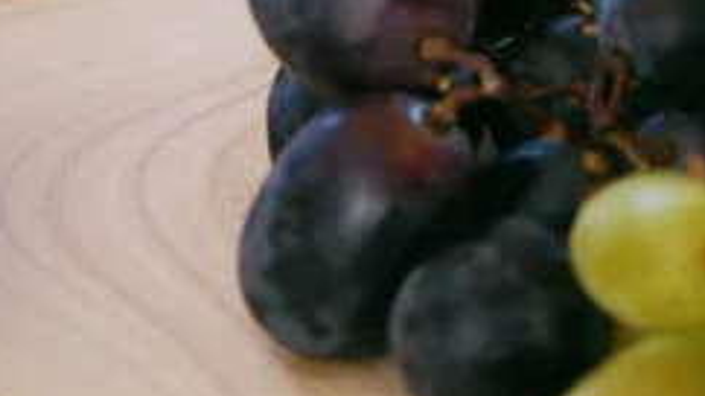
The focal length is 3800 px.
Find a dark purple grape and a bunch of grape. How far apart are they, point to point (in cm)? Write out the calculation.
Dark purple grape: pixel (351, 222), depth ≈ 42.8 cm
Bunch of grape: pixel (473, 120), depth ≈ 46.0 cm
Gap across the image ≈ 1.5 cm
Depth gap = 46.0 − 42.8 = 3.2 cm
Distance = √(gap across the image² + depth gap²) = √(1.5² + 3.2²) = 3.5 cm
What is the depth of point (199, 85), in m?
0.52
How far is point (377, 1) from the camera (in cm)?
43.3
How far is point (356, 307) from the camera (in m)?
0.43
